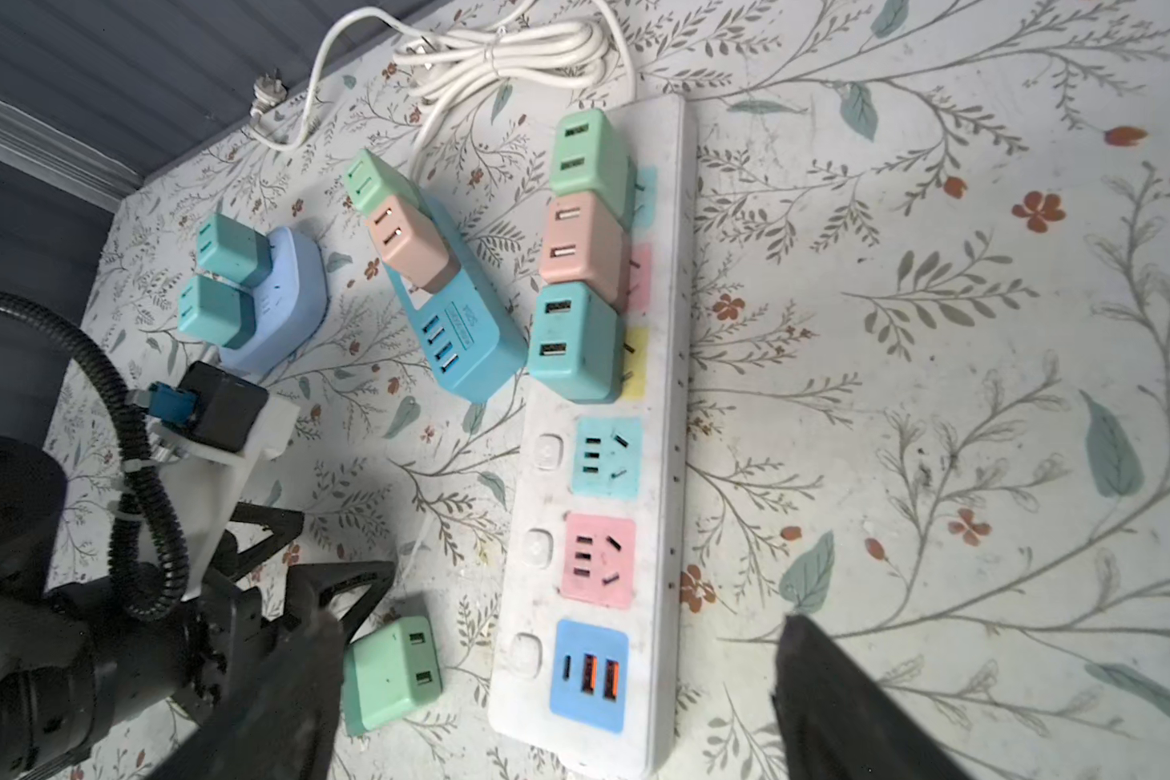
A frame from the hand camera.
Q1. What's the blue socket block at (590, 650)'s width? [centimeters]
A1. 3.0 cm.

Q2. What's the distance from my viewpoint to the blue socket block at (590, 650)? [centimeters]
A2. 22.6 cm.

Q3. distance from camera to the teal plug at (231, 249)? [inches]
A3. 16.0 in.

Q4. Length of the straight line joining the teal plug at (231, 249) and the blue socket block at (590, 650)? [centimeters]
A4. 36.6 cm.

